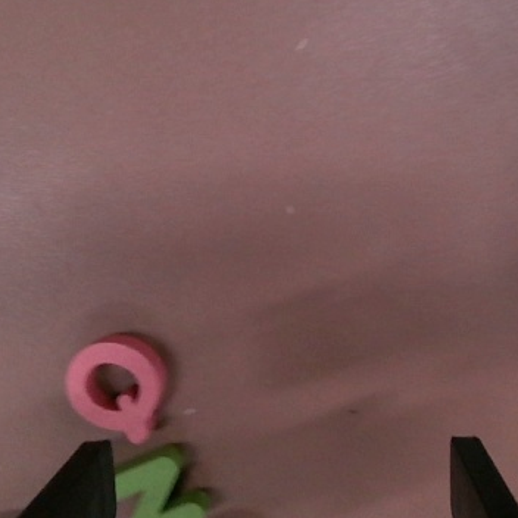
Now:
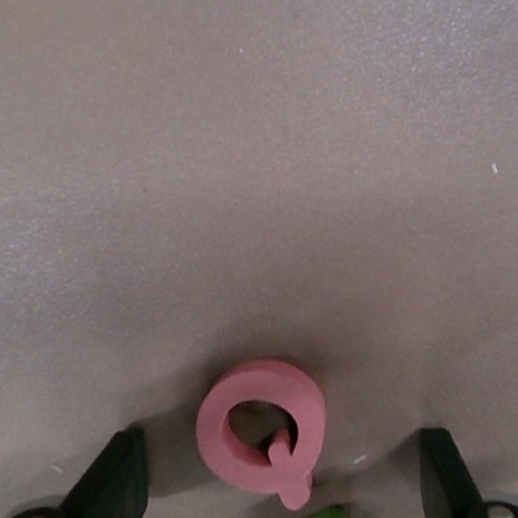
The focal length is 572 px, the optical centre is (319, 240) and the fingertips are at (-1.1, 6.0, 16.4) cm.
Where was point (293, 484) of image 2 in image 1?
[135, 426]
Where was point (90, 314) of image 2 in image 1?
out of view
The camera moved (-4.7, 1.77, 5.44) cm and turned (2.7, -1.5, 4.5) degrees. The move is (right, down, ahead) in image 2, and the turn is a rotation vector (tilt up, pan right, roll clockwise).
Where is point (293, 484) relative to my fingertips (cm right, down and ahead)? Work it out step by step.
In image 1: (135, 426)
Lens distortion: small
Without the rotation = (135, 426) rotated by (-2.7, 1.5, -4.5) degrees = (165, 468)
Disparity in x = 165 - 293 = -128 px
Pixels from centre = 165 - 319 = -154 px
Depth = (focal length * move right - pixels from centre * move ahead) / disparity = (572 * (-4.7) - (-154) * 5.44) / (-128) = (-2688.4 - (-837.76)) / (-128) = -1850.64 / (-128) = 14.5 cm
Right of the camera = (x - centre x) * depth / focal length = (293 - 319) * 14.5 / 572 = -0.7 cm
Down from the camera = (y - centre y) * depth / focal length = (484 - 240) * 14.5 / 572 = 6.2 cm
From the fingertips = (right, down, depth) - fingertips = (-0.7, 6.2, 14.5) - (-1.1, 6.0, 16.4) = (0.4, 0.2, -1.9) cm
Would closing now pinch that exact spot? yes
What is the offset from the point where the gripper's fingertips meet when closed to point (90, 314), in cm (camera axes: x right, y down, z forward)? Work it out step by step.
In image 1: out of view, so can't triangulate
Estimated depth ~ 14.5 cm
Right of the camera = (x - centre x) * depth / focal length = (90 - 319) * 14.5 / 572 = -5.8 cm
Down from the camera = (y - centre y) * depth / focal length = (314 - 240) * 14.5 / 572 = 1.9 cm
From the fingertips = (right, down, depth) - fingertips = (-5.8, 1.9, 14.5) - (-1.1, 6.0, 16.4) = (-4.7, -4.1, -1.9) cm
Would closing now pinch that exact spot? no
